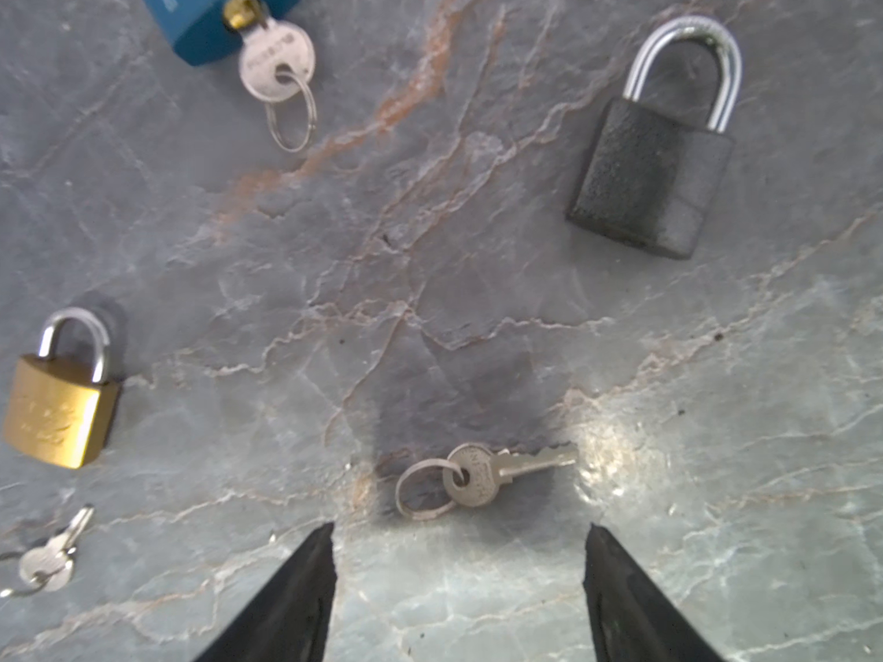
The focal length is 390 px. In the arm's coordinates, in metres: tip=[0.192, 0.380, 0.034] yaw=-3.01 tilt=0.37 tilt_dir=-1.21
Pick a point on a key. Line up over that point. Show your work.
Key: at (490, 470)
Where the gripper would land: (462, 496)
Error right in the picture: about 0.008 m
Error up in the picture: about 0.008 m
Picture right, in the arm's axes = (cos(yaw), sin(yaw)) = (cos(-3.01), sin(-3.01)) = (-0.991, -0.131)
Picture up, in the arm's axes = (-sin(yaw), cos(yaw)) = (0.131, -0.991)
Move = error right * picture right + error up * picture up = 0.008 * (-0.991, -0.131) + 0.008 * (0.131, -0.991) = (-0.007, -0.009) m
Target = tip + move = (0.192, 0.380) + (-0.007, -0.009) = (0.185, 0.371) m
Distance to move = sqrt((-0.007)^2 + (-0.009)^2) = 0.011 m
Already lined up (within 0.02 m)? 0.011 < 0.02, so yes
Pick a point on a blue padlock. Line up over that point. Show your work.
Blue padlock: at (201, 39)
Where the gripper would land: (462, 496)
Error right in the picture: about -0.065 m
Error up in the picture: about 0.117 m
Picture right, in the arm's axes = (cos(yaw), sin(yaw)) = (cos(-3.01), sin(-3.01)) = (-0.991, -0.131)
Picture up, in the arm's axes = (-sin(yaw), cos(yaw)) = (0.131, -0.991)
Move = error right * picture right + error up * picture up = -0.065 * (-0.991, -0.131) + 0.117 * (0.131, -0.991) = (0.080, -0.107) m
Target = tip + move = (0.192, 0.380) + (0.080, -0.107) = (0.272, 0.273) m
Distance to move = sqrt(0.080^2 + (-0.107)^2) = 0.134 m
Already lined up (within 0.02 m)? 0.134 >= 0.02, so no
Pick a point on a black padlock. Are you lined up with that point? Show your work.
Black padlock: at (656, 163)
Where the gripper would land: (462, 496)
Error right in the picture: about 0.047 m
Error up in the picture: about 0.086 m
Picture right, in the arm's axes = (cos(yaw), sin(yaw)) = (cos(-3.01), sin(-3.01)) = (-0.991, -0.131)
Picture up, in the arm's axes = (-sin(yaw), cos(yaw)) = (0.131, -0.991)
Move = error right * picture right + error up * picture up = 0.047 * (-0.991, -0.131) + 0.086 * (0.131, -0.991) = (-0.035, -0.091) m
Target = tip + move = (0.192, 0.380) + (-0.035, -0.091) = (0.157, 0.289) m
Distance to move = sqrt((-0.035)^2 + (-0.091)^2) = 0.097 m
Lined up (within 0.02 m)? 0.097 >= 0.02, so no
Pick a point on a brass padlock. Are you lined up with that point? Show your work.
Brass padlock: at (62, 392)
Where the gripper would land: (462, 496)
Error right in the picture: about -0.114 m
Error up in the picture: about 0.031 m
Picture right, in the arm's axes = (cos(yaw), sin(yaw)) = (cos(-3.01), sin(-3.01)) = (-0.991, -0.131)
Picture up, in the arm's axes = (-sin(yaw), cos(yaw)) = (0.131, -0.991)
Move = error right * picture right + error up * picture up = -0.114 * (-0.991, -0.131) + 0.031 * (0.131, -0.991) = (0.117, -0.016) m
Target = tip + move = (0.192, 0.380) + (0.117, -0.016) = (0.309, 0.364) m
Distance to move = sqrt(0.117^2 + (-0.016)^2) = 0.118 m
Lined up (within 0.02 m)? 0.118 >= 0.02, so no
